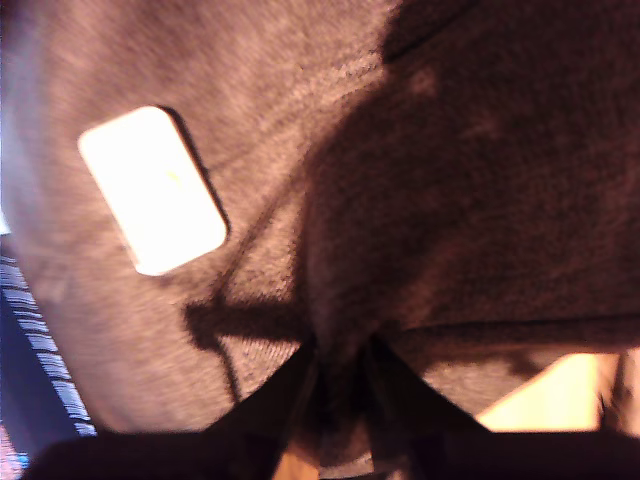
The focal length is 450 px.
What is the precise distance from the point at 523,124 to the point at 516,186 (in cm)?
1.6

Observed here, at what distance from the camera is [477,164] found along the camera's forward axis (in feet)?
0.406

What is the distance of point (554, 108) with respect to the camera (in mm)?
120

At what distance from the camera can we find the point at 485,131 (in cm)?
12.3

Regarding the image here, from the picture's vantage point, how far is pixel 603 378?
0.933ft

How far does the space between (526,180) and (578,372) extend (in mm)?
222

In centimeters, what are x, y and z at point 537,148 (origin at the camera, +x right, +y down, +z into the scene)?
(5.7, -2.6, 12.2)

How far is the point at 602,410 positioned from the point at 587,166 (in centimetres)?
23.6

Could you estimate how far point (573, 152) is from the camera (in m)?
0.121

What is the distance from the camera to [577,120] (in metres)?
0.120

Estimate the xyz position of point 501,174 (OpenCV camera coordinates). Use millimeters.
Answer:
(48, -19, 124)

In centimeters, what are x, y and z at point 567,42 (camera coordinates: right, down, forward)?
(6.2, -5.2, 11.6)

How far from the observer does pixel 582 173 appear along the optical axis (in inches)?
4.82

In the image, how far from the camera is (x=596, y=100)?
119 millimetres

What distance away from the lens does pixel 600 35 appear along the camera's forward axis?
4.54 inches
